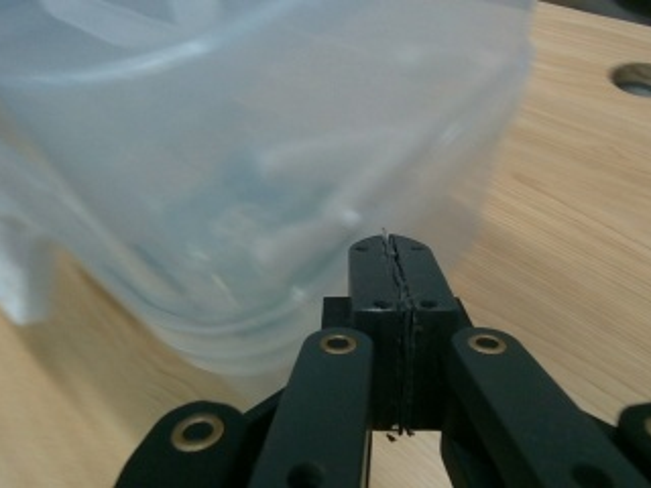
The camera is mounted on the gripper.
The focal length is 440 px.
**Question:** depth from camera for the point at 367,346
(Unit: cm)
**Answer:** 7.2

**Question:** How far does the point at 367,346 sit from the point at 161,405 in cm?
**Answer:** 18.4

**Question:** Which is farther away in this picture, the point at 100,334 or the point at 601,125?
**Answer:** point at 601,125

**Question:** Compare the depth of the point at 121,328 and the point at 330,413; which is closer to the camera?
**Answer:** point at 330,413

**Question:** what depth is the point at 161,405 at
(Unit: cm)
**Answer:** 22.1

**Question:** What's the z-distance of the point at 19,391 from the camera in cm?
**Answer:** 23.6

